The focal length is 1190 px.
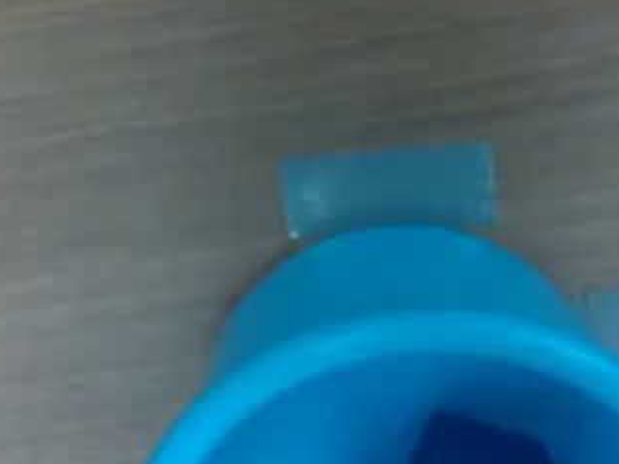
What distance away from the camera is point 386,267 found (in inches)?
8.47

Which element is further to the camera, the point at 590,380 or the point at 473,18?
the point at 473,18

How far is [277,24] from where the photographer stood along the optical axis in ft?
0.779

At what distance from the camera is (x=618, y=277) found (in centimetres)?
25.3

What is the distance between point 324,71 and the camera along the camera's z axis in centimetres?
24.0

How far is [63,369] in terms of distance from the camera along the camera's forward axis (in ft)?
0.858

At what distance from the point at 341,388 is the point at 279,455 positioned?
2.0 centimetres

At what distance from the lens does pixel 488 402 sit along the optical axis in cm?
25.6

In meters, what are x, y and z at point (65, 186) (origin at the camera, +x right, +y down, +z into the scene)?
(-0.051, -0.009, 0.248)

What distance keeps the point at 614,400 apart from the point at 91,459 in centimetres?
13.1

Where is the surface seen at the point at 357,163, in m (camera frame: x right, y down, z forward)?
(0.010, -0.014, 0.246)

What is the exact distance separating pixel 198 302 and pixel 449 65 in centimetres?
7.3

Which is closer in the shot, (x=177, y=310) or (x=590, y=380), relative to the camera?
(x=590, y=380)

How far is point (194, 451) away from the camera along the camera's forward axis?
0.603 ft

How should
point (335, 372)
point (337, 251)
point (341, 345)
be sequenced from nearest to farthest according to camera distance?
point (341, 345), point (337, 251), point (335, 372)

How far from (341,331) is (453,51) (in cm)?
8.3

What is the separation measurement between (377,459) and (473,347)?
0.092 m

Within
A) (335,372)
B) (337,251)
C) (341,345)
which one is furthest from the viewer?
(335,372)

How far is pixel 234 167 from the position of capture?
247 millimetres

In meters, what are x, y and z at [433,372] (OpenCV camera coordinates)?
(0.026, 0.030, 0.256)

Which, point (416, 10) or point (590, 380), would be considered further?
point (416, 10)

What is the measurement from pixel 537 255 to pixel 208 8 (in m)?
0.085

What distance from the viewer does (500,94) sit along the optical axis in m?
0.241
